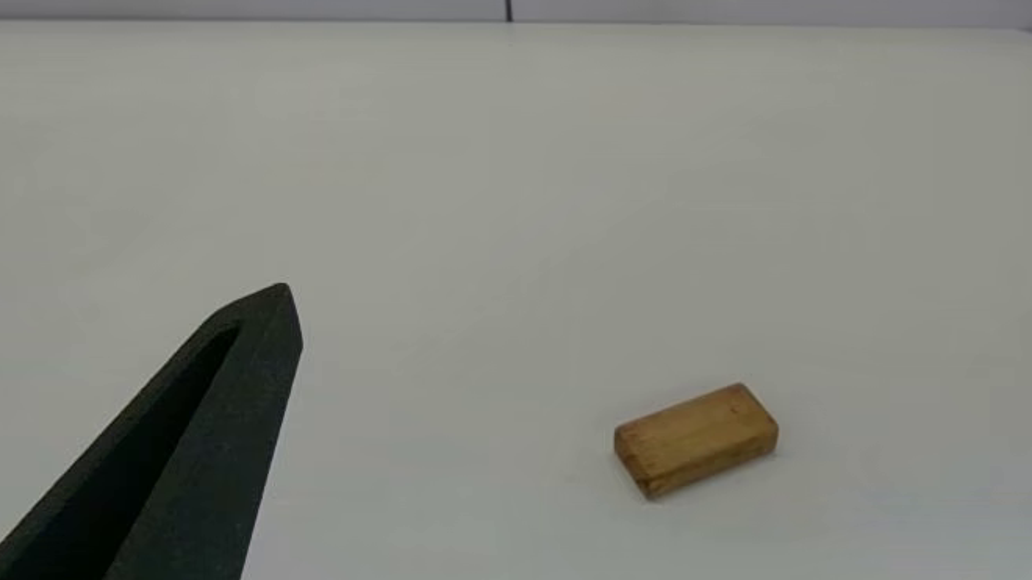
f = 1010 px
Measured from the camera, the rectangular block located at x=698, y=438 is 400 mm away.
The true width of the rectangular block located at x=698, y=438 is 33 mm.
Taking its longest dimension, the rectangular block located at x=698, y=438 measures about 63 mm.
